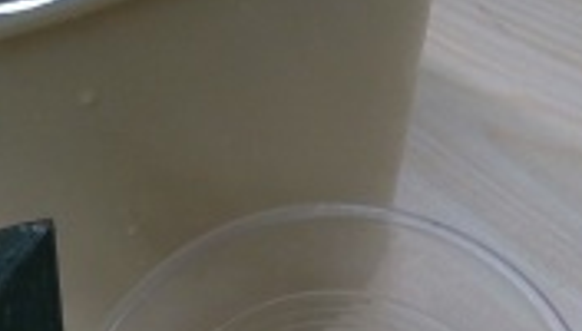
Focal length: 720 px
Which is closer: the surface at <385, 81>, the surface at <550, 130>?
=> The closer one is the surface at <385, 81>.
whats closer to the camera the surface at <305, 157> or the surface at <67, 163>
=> Pretty sure it's the surface at <67, 163>.
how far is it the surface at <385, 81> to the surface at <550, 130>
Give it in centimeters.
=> The distance is about 12cm.
